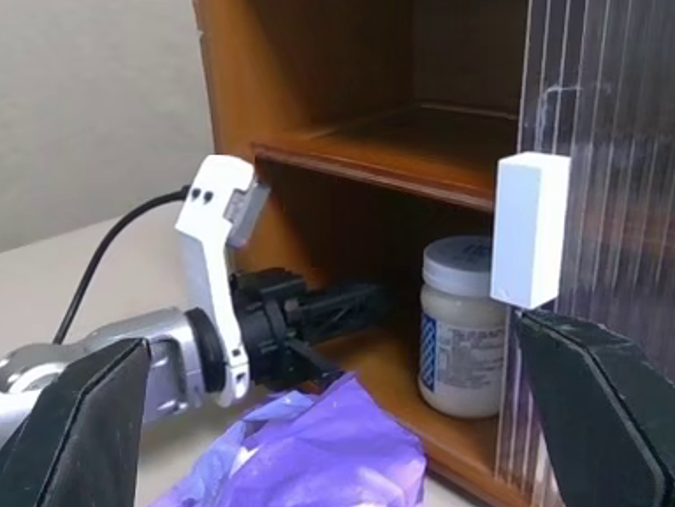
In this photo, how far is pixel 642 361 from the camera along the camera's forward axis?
0.089 m

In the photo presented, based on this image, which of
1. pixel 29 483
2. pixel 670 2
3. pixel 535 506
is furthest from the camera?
pixel 535 506

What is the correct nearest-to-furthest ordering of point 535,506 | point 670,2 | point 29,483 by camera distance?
1. point 29,483
2. point 670,2
3. point 535,506

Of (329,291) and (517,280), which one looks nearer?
(517,280)

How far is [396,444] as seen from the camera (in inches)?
12.49

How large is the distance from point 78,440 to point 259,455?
0.221m

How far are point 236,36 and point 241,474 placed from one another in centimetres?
27.3

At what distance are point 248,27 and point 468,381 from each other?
0.827ft

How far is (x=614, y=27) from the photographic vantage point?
0.255 metres

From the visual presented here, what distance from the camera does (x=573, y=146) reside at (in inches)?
10.75

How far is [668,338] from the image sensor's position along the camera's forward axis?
27.9 cm

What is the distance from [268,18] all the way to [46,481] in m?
0.416

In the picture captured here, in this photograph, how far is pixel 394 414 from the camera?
1.305 feet

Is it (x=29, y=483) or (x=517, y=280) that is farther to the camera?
(x=517, y=280)

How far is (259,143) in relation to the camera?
0.452 meters

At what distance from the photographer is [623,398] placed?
0.081 meters

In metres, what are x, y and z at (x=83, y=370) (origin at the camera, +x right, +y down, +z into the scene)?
(-0.035, 0.016, 0.091)

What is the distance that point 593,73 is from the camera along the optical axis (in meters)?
0.264

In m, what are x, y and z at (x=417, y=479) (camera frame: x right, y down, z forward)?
(0.037, 0.106, 0.322)

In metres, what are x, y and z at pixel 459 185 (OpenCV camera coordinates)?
(0.055, -0.031, 0.329)

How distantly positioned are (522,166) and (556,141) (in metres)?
0.015

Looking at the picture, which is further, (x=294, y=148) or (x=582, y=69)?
(x=294, y=148)

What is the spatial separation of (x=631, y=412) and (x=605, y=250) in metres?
0.218
